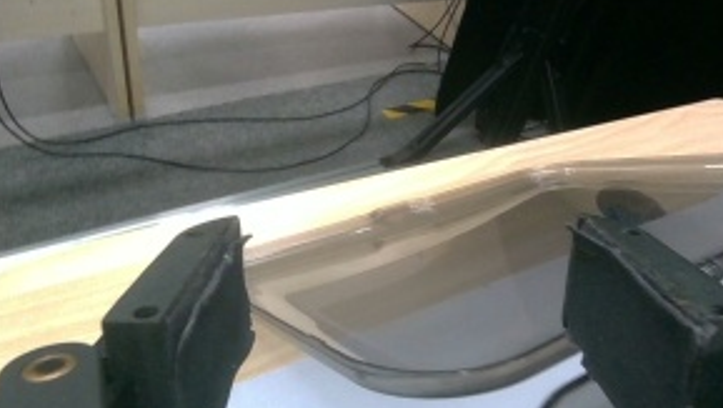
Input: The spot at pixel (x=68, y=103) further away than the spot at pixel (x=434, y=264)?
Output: Yes
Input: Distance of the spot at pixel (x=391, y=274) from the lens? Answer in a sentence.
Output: Its depth is about 25.3 centimetres.
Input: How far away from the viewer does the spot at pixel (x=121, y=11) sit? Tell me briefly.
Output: Around 116.6 centimetres.
